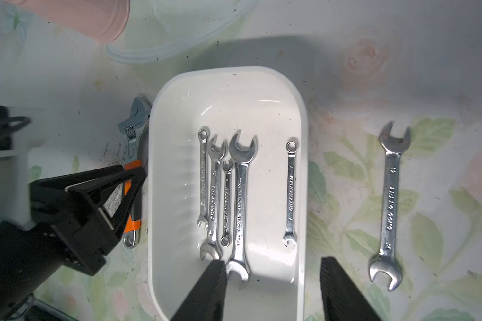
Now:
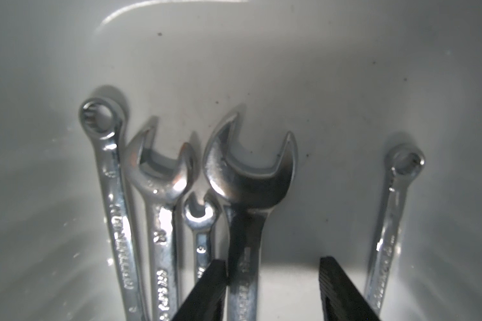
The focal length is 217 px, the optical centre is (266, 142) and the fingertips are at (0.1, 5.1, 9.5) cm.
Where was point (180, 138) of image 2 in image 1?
[222, 140]
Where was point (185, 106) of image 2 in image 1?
[224, 130]
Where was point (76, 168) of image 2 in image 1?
[194, 149]
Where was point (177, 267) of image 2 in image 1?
[218, 186]
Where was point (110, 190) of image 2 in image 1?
[202, 157]
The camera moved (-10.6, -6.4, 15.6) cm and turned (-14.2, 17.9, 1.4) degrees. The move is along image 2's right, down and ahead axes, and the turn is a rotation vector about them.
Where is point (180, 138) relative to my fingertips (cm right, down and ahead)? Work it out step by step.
Same point in image 1: (222, 140)
Lens distortion: small
With the camera's turn undone = (222, 140) rotated by (14.2, -17.9, -1.4) degrees = (140, 83)
Disparity in y = 83 - 138 = -55 px
Pixels from centre = 83 - 142 = -59 px
Depth = (focal length * move down - pixels from centre * move ahead) / disparity = (217 * (-6.4) - (-59) * 15.6) / (-55) = (-1388.8 - (-920.4)) / (-55) = -468.4 / (-55) = 8.5 cm
Right of the camera = (x - centre x) * depth / focal length = (180 - 266) * 8.5 / 217 = -3.4 cm
Down from the camera = (y - centre y) * depth / focal length = (138 - 142) * 8.5 / 217 = -0.2 cm
From the fingertips = (right, down, depth) - fingertips = (-3.4, -0.2, 8.5) - (0.1, 5.1, 9.5) = (-3.5, -5.3, -1.0) cm
Between the fingers? no
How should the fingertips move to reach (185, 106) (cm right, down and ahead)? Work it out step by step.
Same point in image 1: (224, 130)
Lens distortion: small
With the camera's turn undone = (224, 130) rotated by (14.2, -17.9, -1.4) degrees = (141, 71)
Disparity in x = 141 - 185 = -44 px
Pixels from centre = 141 - 266 = -125 px
Depth = (focal length * move right - pixels from centre * move ahead) / disparity = (217 * (-10.6) - (-125) * 15.6) / (-44) = (-2300.2 - (-1950)) / (-44) = -350.2 / (-44) = 8.0 cm
Right of the camera = (x - centre x) * depth / focal length = (185 - 266) * 8.0 / 217 = -3.0 cm
Down from the camera = (y - centre y) * depth / focal length = (106 - 142) * 8.0 / 217 = -1.3 cm
From the fingertips = (right, down, depth) - fingertips = (-3.0, -1.3, 8.0) - (0.1, 5.1, 9.5) = (-3.1, -6.4, -1.5) cm
Between the fingers? no
